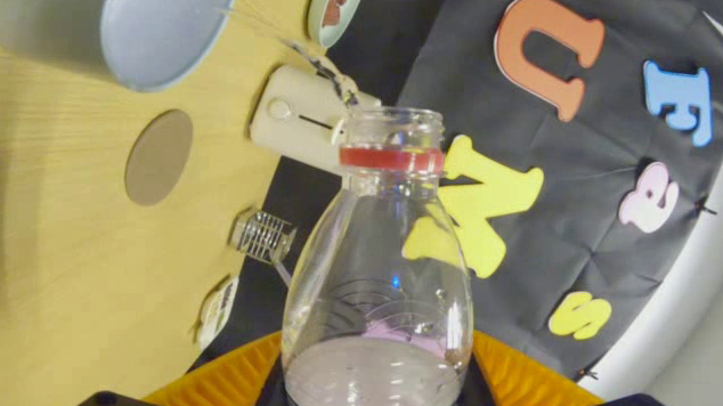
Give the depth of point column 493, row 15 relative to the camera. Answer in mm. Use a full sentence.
Relative to the camera, point column 493, row 15 sits at a depth of 751 millimetres.
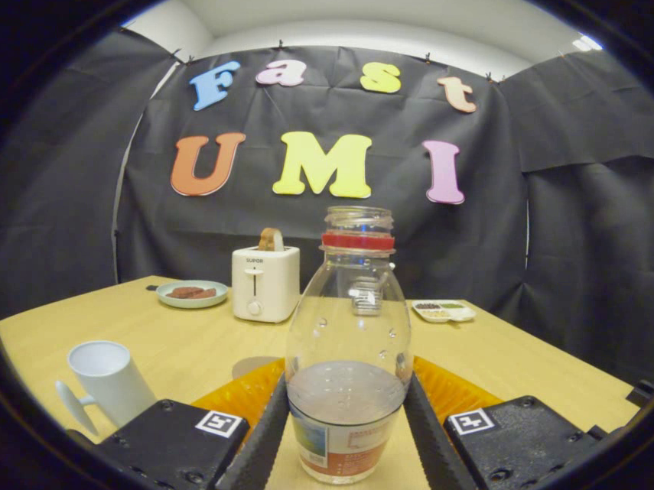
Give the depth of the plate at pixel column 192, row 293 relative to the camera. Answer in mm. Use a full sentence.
Relative to the camera, the plate at pixel column 192, row 293 sits at a depth of 600 millimetres.
